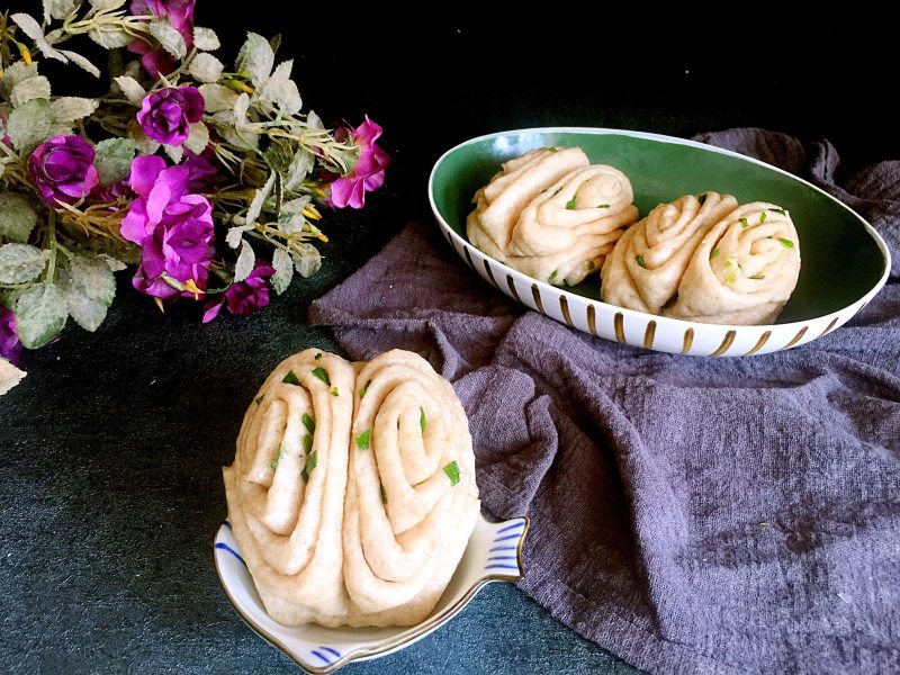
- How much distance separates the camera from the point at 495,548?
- 50.4 cm
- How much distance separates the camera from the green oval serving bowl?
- 73.1 cm
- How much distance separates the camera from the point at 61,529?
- 55.4 cm
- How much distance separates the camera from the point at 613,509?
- 56.1 cm
